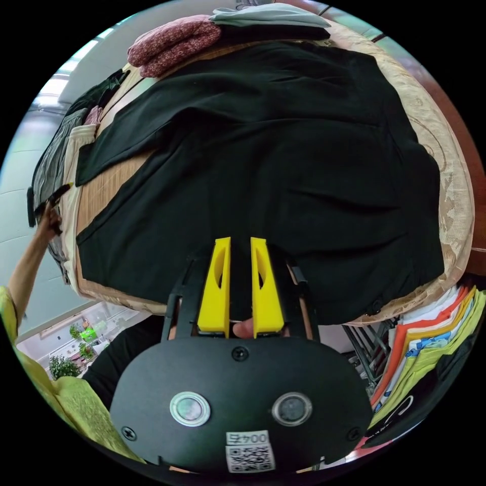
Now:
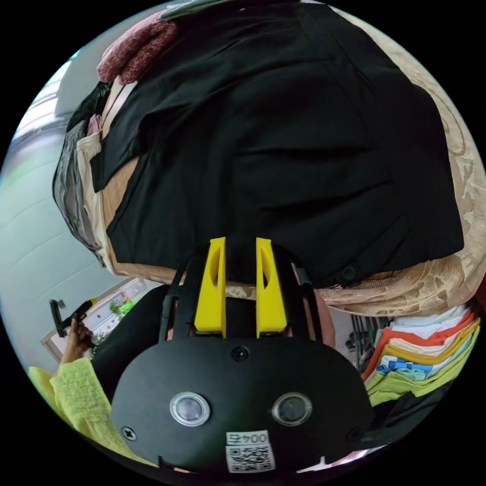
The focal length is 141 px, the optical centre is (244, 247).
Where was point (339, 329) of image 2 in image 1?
hidden
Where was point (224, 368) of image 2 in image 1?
on the gripper
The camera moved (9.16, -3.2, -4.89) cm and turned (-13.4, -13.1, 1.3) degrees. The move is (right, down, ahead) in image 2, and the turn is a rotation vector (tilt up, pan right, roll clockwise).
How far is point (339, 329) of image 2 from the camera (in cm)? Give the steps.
Same point in image 1: hidden, so can't triangulate
Estimated depth ≈ 79.0 cm
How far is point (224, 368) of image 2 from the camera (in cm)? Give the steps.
Same point in image 1: it moves with the camera, so can't triangulate
Estimated depth ≈ 4.0 cm
